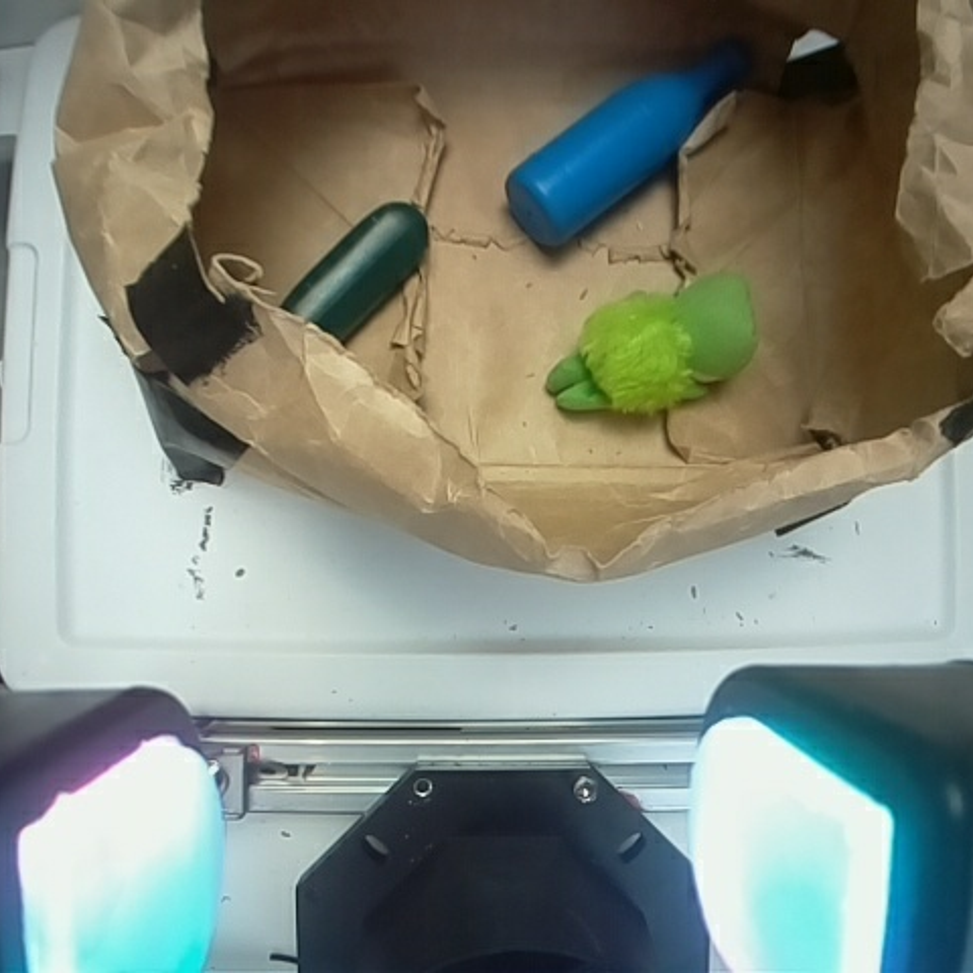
Query: If someone viewed this photo upside down, would the green animal look lower than the blue bottle at pixel (578, 177) to them?
Result: no
Query: If y increases upward from the bottom of the image, is the y of the green animal minus the y of the blue bottle at pixel (578, 177) positive or negative?
Result: negative
